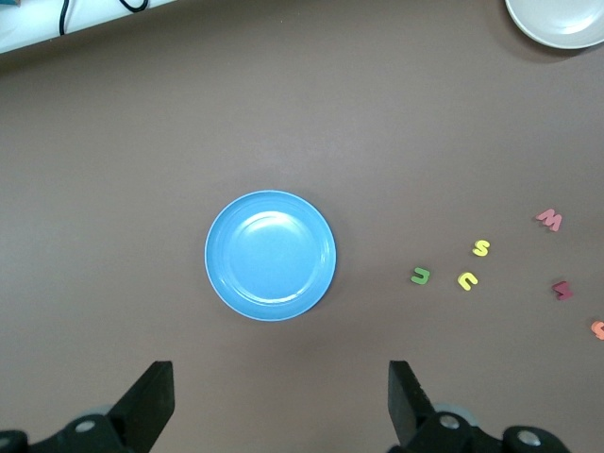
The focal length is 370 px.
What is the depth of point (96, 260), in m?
0.588
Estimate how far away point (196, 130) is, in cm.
56.9
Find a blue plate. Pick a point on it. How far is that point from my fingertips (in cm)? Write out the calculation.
Where the fingertips would meet: pixel (282, 368), depth ≈ 16.4 cm
Blue plate: pixel (269, 244), depth ≈ 56.7 cm
Ahead = object depth - fingertip depth = 56.7 - 16.4 = 40.3 cm
Right of the fingertips ≈ -4.5 cm
Down from the fingertips ≈ -4.0 cm
Distance = sqrt(ahead^2 + right^2 + down^2) = sqrt(40.3^2 + (-4.5)^2 + (-4.0)^2) = 40.7 cm
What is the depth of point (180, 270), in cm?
58.2
